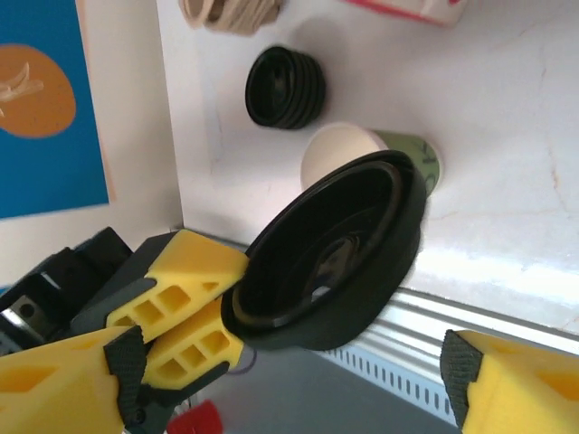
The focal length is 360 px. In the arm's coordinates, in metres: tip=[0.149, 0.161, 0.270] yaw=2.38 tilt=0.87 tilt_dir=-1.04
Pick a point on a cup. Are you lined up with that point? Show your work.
Cup: pixel (340, 142)
Going straight down, the gripper lands at: (303, 338)
Error right in the image ≈ -0.126 m (measured parallel to the ground, though from here the point appears right of the landing spot)
Error up in the image ≈ 0.042 m
Image right, in the arm's axes = (cos(yaw), sin(yaw)) = (cos(2.38), sin(2.38)) = (-0.724, 0.690)
Image up, in the arm's axes = (-sin(yaw), cos(yaw)) = (-0.690, -0.724)
Move = error right × image right + error up × image up = -0.126 × (-0.724, 0.690) + 0.042 × (-0.690, -0.724) = (0.062, -0.117) m
Goal = tip + move = (0.149, 0.161) + (0.062, -0.117) = (0.211, 0.044) m
Distance to move = √(0.062² + (-0.117)²) = 0.132 m
Lined up (within 0.02 m)? 0.132 ≥ 0.02, so no
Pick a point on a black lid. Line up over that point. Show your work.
Black lid: pixel (332, 258)
Going straight down, the gripper lands at: (303, 338)
Error right in the image ≈ -0.027 m (measured parallel to the ground, though from here the point appears right of the landing spot)
Error up in the image ≈ 0.004 m
Image right, in the arm's axes = (cos(yaw), sin(yaw)) = (cos(2.38), sin(2.38)) = (-0.724, 0.690)
Image up, in the arm's axes = (-sin(yaw), cos(yaw)) = (-0.690, -0.724)
Move = error right × image right + error up × image up = -0.027 × (-0.724, 0.690) + 0.004 × (-0.690, -0.724) = (0.017, -0.022) m
Goal = tip + move = (0.149, 0.161) + (0.017, -0.022) = (0.166, 0.139) m
Distance to move = √(0.017² + (-0.022)²) = 0.028 m
Lined up already (within 0.02 m)? 0.028 ≥ 0.02, so no
